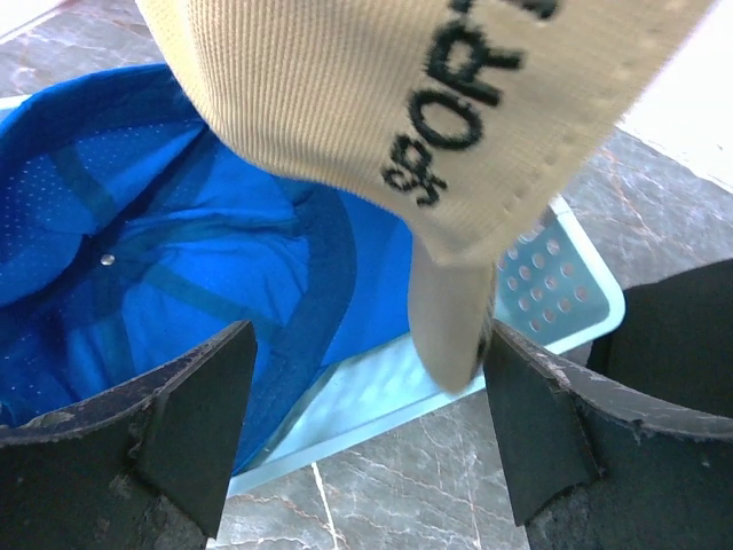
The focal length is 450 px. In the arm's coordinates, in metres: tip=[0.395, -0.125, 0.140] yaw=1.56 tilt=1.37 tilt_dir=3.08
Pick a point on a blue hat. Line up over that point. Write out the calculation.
Blue hat: at (146, 240)
Going straight down, the gripper lands at: (324, 406)
Offset right in the image: about -0.114 m
Offset up in the image: about 0.094 m
Image right, in the arm's axes = (cos(yaw), sin(yaw)) = (cos(1.56), sin(1.56)) = (0.011, 1.000)
Image up, in the arm's axes = (-sin(yaw), cos(yaw)) = (-1.000, 0.011)
Move = offset right * image right + offset up * image up = -0.114 * (0.011, 1.000) + 0.094 * (-1.000, 0.011) = (-0.095, -0.113) m
Goal = tip + move = (0.395, -0.125) + (-0.095, -0.113) = (0.300, -0.238) m
Distance to move = sqrt((-0.095)^2 + (-0.113)^2) = 0.148 m
Already lined up (within 0.02 m)? 0.148 >= 0.02, so no
